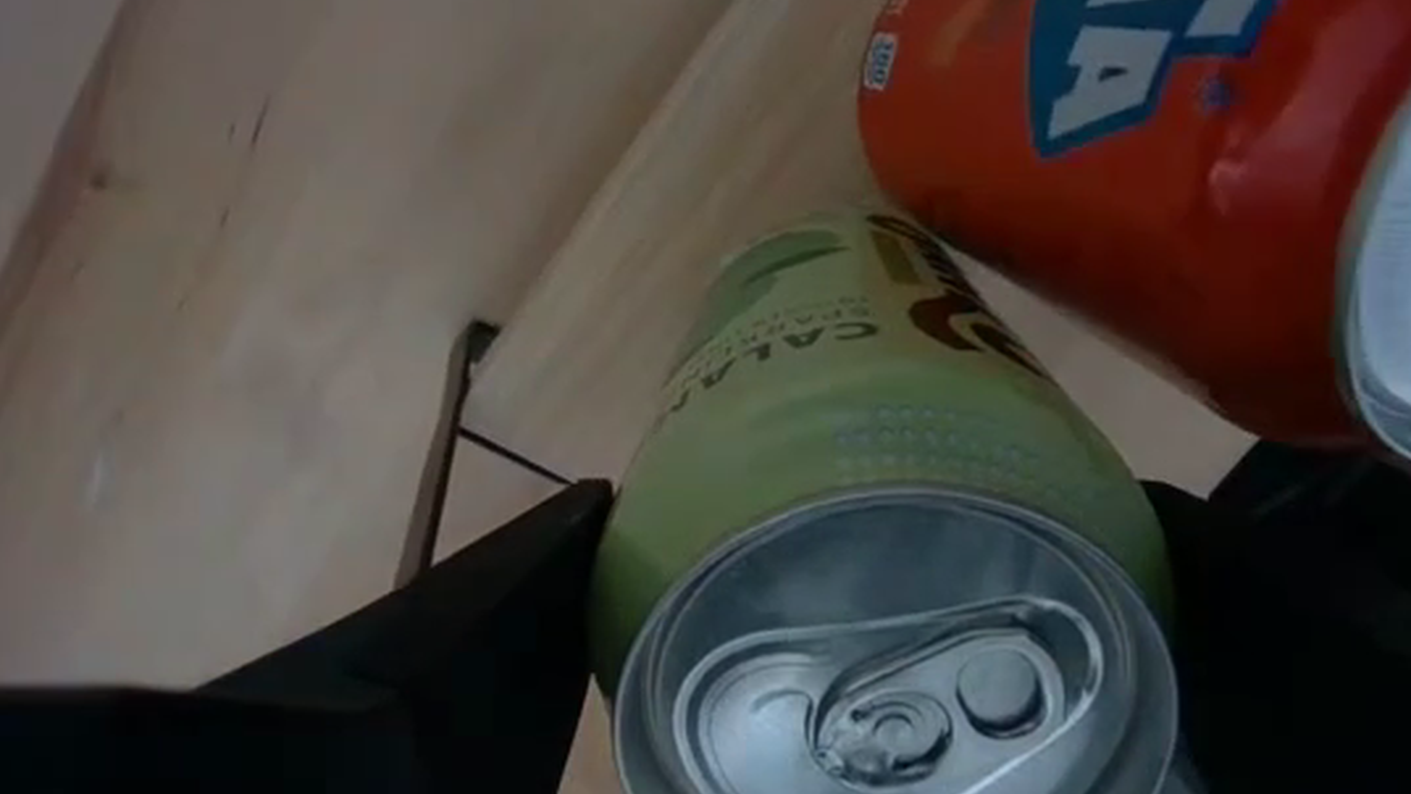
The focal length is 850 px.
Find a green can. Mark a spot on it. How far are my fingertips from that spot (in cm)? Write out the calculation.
Where the fingertips would meet: pixel (873, 524), depth ≈ 11.0 cm
Green can: pixel (873, 582), depth ≈ 8.0 cm
Forward = object depth - fingertip depth = 8.0 - 11.0 = -3.0 cm
Right of the fingertips ≈ -0.3 cm
Down from the fingertips ≈ 0.0 cm
Distance = √(forward² + right² + down²) = √((-3.0)² + (-0.3)² + 0.0²) = 3.0 cm
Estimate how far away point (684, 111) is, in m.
0.177
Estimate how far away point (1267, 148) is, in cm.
8.0
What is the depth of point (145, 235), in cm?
19.6
